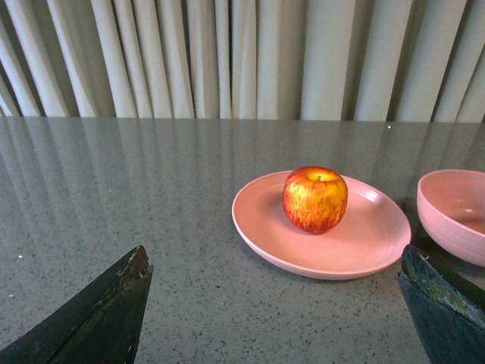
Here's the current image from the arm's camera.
Prompt: Give me the fingertip distance to the shallow pink plate at (265, 228).
A) 14 centimeters
B) 25 centimeters
Response: B) 25 centimeters

Prompt: How far left/right must the TCP travel to sit in line with the deep pink bowl at (451, 205)?
A) left by 24 centimeters
B) right by 24 centimeters
Response: B) right by 24 centimeters

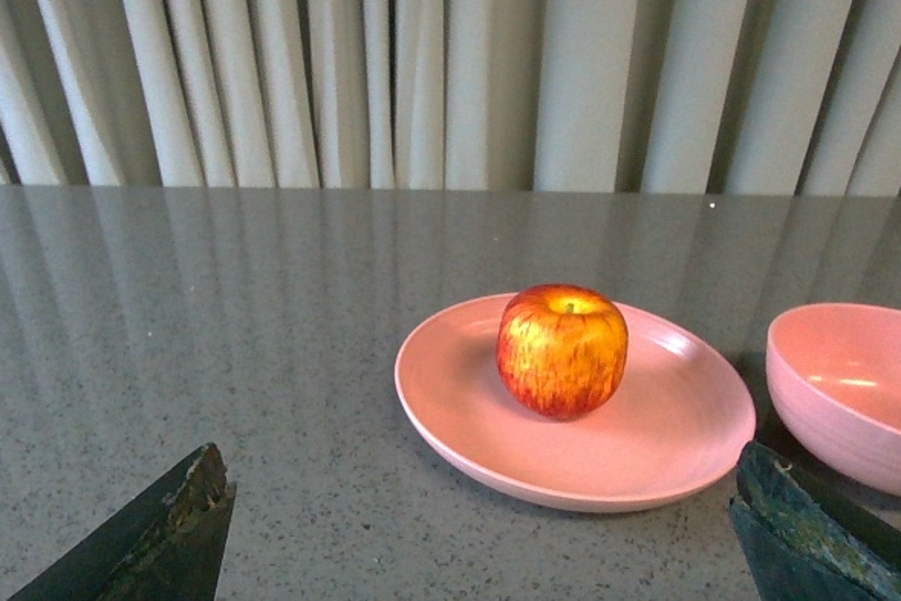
Prompt: Give me the fingertip distance to the plate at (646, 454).
A) 51 centimeters
B) 25 centimeters
Response: B) 25 centimeters

Prompt: How far left/right must the TCP travel to sit in line with the apple?
A) right by 7 centimeters
B) left by 7 centimeters
Response: A) right by 7 centimeters

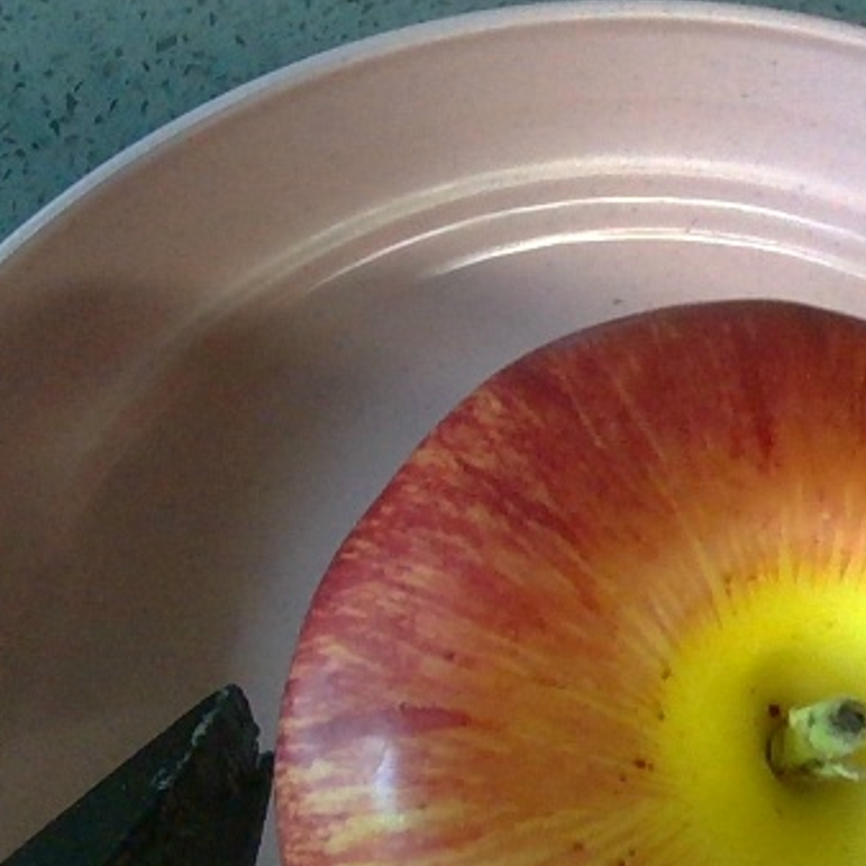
Prompt: Give me the fingertip distance to the apple at (757, 731).
A) 3 centimeters
B) 14 centimeters
C) 2 centimeters
D) 7 centimeters
Response: A) 3 centimeters

Prompt: How far left/right must the TCP travel to sit in line with the plate at (142, 447)?
A) right by 6 centimeters
B) left by 6 centimeters
Response: B) left by 6 centimeters

